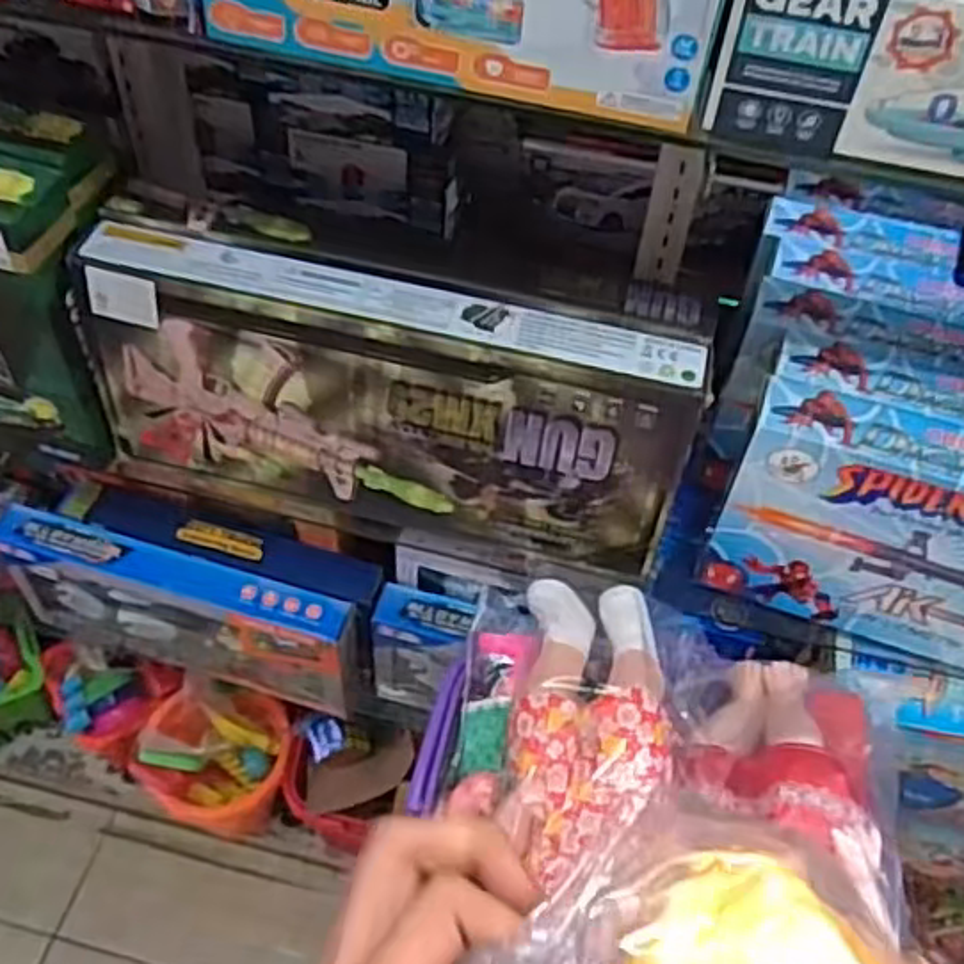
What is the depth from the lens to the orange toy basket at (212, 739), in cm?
129.8
